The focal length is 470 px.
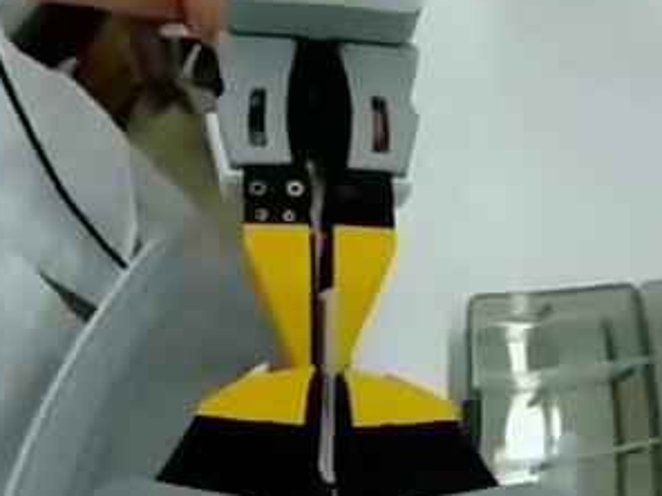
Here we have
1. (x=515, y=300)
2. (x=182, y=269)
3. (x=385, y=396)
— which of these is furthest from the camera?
(x=515, y=300)

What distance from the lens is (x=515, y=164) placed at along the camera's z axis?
38.1 cm

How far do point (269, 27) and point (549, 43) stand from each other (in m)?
0.420

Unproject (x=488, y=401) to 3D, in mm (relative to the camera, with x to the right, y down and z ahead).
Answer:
(102, 104, 290)

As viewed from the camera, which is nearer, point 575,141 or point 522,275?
point 522,275

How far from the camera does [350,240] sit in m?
0.152

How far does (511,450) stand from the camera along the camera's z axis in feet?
0.882

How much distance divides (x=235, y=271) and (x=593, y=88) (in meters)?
0.389

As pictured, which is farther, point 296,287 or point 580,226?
point 580,226

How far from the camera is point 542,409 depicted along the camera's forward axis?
27.7 cm

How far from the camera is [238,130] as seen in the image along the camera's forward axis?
0.509ft

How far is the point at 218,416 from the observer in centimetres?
8.8

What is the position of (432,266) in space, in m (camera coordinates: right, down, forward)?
(0.076, 0.015, 0.350)

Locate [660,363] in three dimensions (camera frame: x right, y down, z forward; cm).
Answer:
(20.9, 8.5, 24.6)

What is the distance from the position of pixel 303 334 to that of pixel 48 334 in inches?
5.33

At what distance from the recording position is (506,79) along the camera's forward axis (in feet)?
1.430

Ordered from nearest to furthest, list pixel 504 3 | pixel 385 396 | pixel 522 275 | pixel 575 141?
pixel 385 396 → pixel 522 275 → pixel 575 141 → pixel 504 3

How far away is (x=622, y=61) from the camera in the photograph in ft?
1.376

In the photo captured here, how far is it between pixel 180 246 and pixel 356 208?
11.7cm

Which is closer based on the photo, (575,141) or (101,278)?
(101,278)

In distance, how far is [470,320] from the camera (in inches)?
10.87

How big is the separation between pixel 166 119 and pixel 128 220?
1538 millimetres

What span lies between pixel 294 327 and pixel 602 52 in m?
0.487
